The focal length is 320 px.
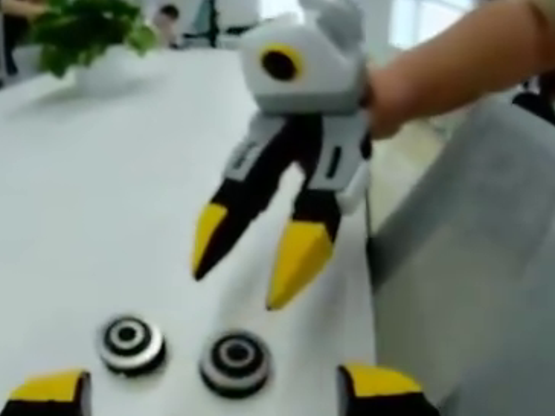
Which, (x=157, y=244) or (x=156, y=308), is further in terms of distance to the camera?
(x=157, y=244)

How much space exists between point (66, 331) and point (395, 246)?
29.1 cm

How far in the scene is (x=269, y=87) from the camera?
0.202 m

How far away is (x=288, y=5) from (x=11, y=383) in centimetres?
521.4

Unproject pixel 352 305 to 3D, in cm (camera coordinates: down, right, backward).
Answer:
(7.6, 6.3, -24.7)

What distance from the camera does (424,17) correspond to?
4.205 meters

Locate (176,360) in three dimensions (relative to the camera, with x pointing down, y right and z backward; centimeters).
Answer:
(9.7, -6.1, -18.2)

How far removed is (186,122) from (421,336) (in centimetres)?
49.4

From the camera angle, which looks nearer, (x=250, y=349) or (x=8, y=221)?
(x=250, y=349)

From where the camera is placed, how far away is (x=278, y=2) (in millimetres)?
4222

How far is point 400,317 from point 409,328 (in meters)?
0.017

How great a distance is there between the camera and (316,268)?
0.172 metres

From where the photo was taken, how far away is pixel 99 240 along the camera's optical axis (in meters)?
0.262

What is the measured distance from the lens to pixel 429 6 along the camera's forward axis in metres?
4.106

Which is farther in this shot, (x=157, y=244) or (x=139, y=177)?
(x=139, y=177)

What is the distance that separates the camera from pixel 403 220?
0.298m

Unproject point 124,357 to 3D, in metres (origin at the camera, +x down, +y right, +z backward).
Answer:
(0.087, -0.085, -0.158)

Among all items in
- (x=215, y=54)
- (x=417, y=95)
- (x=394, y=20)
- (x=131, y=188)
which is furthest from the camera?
(x=394, y=20)

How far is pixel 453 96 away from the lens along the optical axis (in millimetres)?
264

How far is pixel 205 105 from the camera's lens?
64.8 centimetres

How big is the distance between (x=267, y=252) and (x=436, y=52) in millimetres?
246

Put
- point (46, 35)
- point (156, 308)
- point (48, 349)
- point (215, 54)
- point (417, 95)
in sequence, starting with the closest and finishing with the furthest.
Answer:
point (48, 349) → point (156, 308) → point (417, 95) → point (46, 35) → point (215, 54)

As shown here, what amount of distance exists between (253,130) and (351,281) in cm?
14.8
